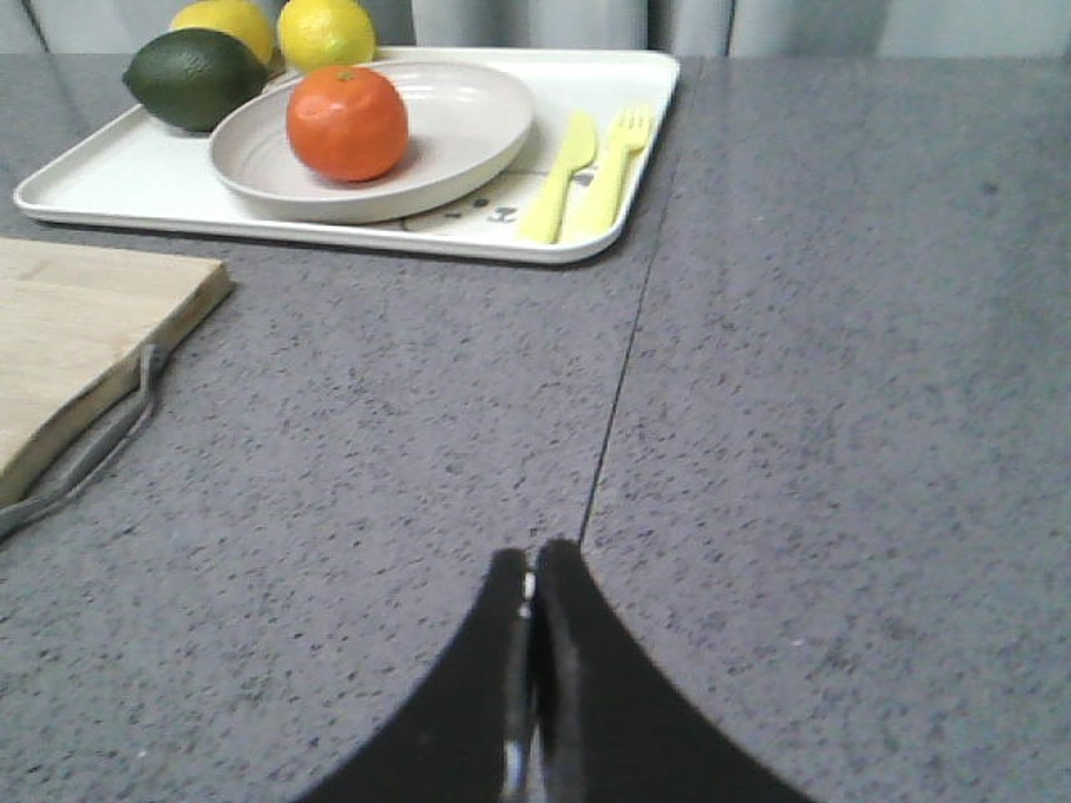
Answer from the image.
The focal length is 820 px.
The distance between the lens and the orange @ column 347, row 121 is 46.2 cm.
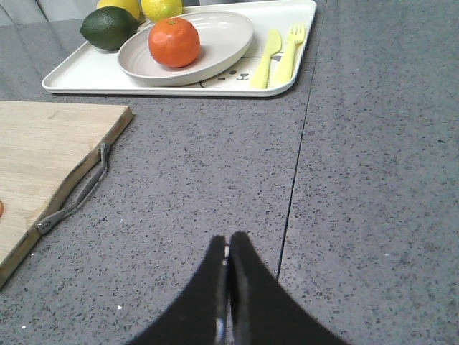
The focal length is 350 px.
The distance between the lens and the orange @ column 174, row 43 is 46.4 cm.
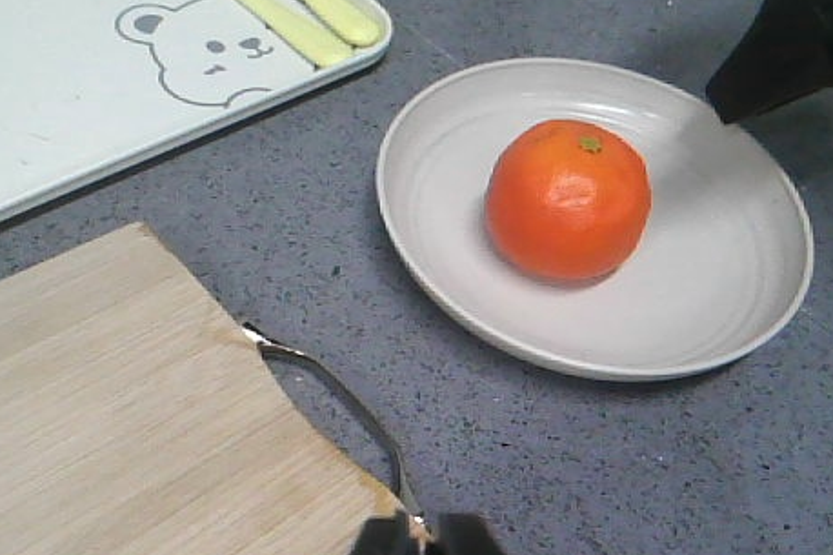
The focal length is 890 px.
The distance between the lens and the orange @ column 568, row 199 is 36.4 cm.
